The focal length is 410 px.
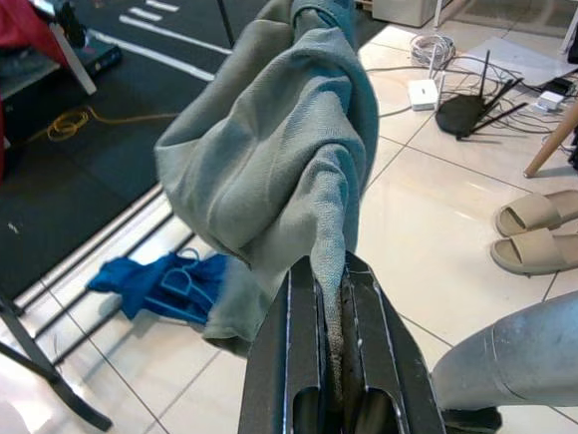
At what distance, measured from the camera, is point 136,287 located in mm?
996

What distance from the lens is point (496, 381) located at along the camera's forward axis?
1.552 ft

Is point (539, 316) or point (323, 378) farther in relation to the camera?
point (539, 316)

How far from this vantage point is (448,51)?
1629 mm

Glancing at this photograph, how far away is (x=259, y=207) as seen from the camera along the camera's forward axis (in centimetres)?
14.8

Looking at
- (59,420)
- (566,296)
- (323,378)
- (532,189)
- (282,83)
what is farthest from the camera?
(532,189)

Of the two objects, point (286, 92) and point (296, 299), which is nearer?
point (296, 299)

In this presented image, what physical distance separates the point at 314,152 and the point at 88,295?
3.812ft

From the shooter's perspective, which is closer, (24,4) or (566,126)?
(566,126)

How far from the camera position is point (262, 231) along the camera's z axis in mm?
158

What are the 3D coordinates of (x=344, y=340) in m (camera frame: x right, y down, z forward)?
(0.011, 0.024, 0.078)

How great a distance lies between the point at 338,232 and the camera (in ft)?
0.32

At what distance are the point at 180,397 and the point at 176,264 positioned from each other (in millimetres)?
319

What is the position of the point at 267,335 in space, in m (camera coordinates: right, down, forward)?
(-0.004, 0.022, 0.074)

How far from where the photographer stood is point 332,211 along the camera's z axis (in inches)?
4.18

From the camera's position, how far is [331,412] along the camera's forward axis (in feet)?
0.24

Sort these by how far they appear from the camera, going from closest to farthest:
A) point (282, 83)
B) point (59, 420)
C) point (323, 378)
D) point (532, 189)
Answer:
point (323, 378) → point (282, 83) → point (59, 420) → point (532, 189)

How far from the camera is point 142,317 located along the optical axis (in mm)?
1070

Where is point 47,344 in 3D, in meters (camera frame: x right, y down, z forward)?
(-0.628, 0.332, 1.050)

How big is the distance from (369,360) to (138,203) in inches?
53.47

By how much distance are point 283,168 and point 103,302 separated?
1.12 m

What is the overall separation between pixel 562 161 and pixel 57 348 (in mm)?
1541

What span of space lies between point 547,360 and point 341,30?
404 millimetres
